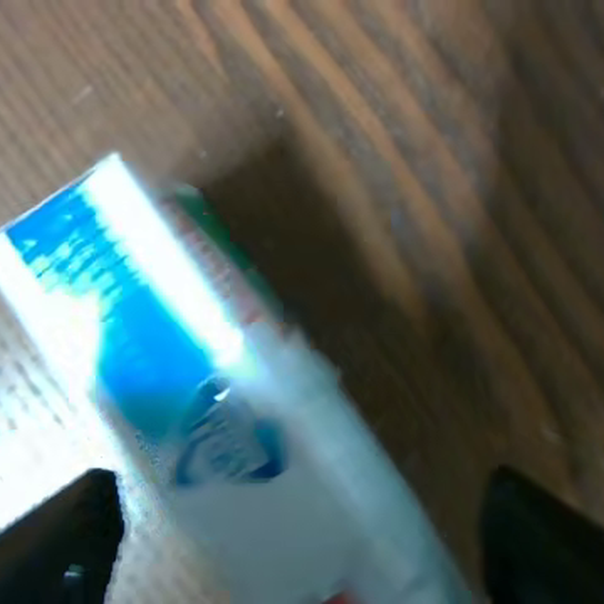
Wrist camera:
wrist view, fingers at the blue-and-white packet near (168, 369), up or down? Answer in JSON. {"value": "up"}
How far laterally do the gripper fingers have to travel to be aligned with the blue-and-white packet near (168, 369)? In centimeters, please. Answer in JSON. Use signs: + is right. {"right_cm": -1.5}
